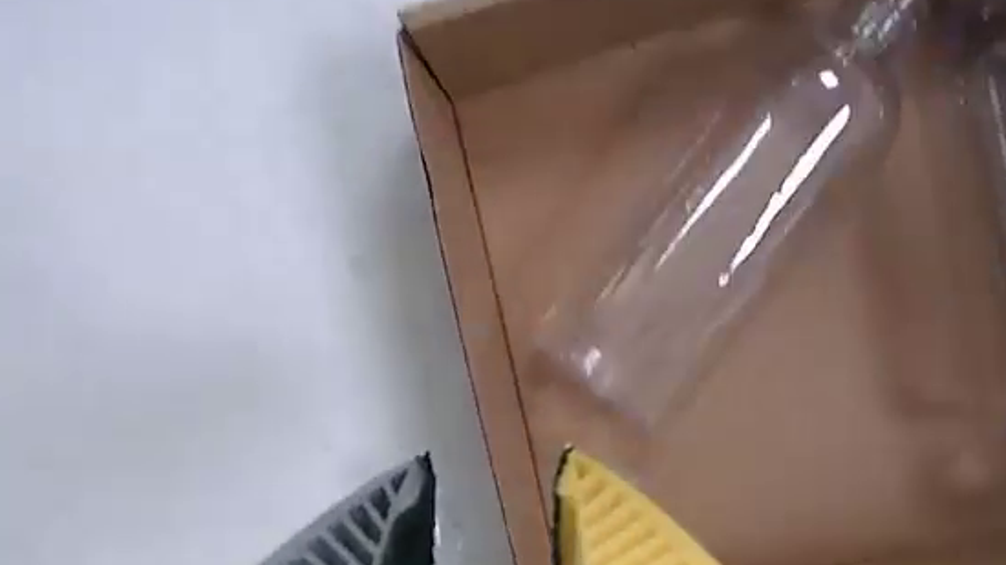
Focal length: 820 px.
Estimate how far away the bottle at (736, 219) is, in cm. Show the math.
Actual span ≈ 12.7 cm
Edge pixels: (587, 385), (925, 10)
Span in the image = sqrt((925 - 587)^2 + (385 - 10)^2) = 505 px
Distance = focal length * actual span / span in the image = 820 * 12.7 / 505 = 20.6 cm
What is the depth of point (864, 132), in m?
0.211
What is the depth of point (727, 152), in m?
0.214
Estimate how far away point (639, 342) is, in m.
0.219
